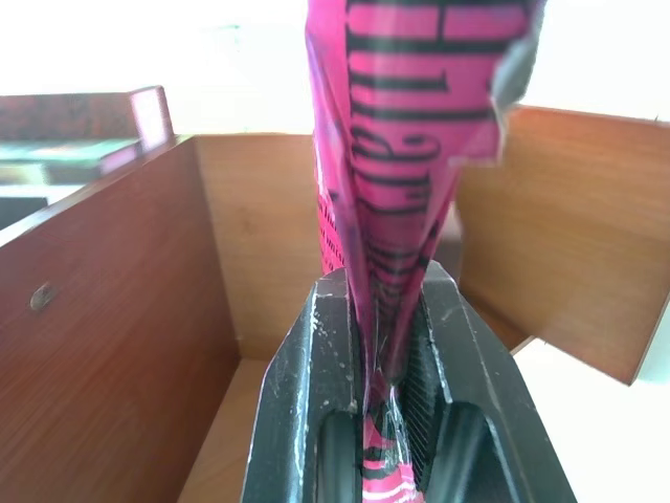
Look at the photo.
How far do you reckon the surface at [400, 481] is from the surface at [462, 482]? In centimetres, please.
2.7 cm
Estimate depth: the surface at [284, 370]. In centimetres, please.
6.1 cm
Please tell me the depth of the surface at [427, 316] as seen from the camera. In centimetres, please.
6.6 cm
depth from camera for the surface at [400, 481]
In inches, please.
3.3 in
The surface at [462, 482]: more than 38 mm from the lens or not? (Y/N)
Y
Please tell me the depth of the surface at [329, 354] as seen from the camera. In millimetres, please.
61 mm
